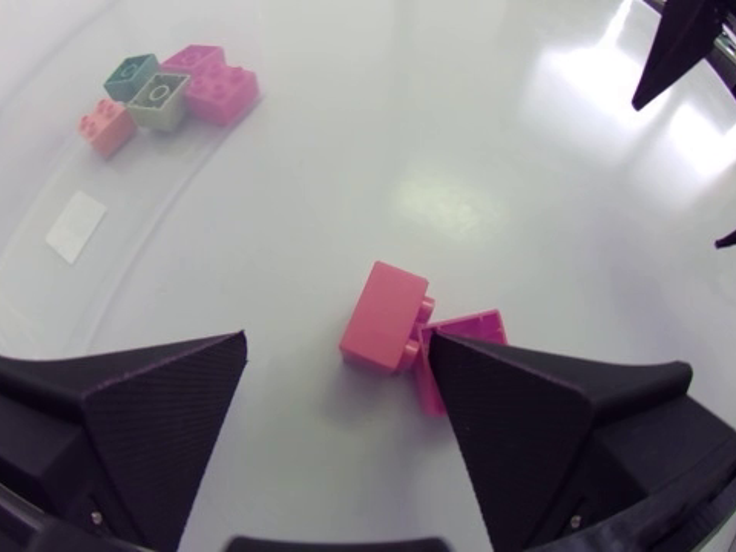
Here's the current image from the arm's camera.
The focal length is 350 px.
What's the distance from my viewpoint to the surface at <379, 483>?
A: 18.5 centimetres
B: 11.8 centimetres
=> B: 11.8 centimetres
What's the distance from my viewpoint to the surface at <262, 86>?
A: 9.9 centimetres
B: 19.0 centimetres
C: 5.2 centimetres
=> B: 19.0 centimetres
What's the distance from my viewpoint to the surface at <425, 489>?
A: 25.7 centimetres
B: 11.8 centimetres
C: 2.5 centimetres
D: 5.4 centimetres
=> B: 11.8 centimetres
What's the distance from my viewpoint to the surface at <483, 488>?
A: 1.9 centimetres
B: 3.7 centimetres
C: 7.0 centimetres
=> C: 7.0 centimetres
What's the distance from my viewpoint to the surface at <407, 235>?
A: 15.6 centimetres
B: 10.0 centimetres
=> A: 15.6 centimetres
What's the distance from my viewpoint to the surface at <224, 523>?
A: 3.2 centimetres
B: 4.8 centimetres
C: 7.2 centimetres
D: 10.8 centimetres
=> D: 10.8 centimetres
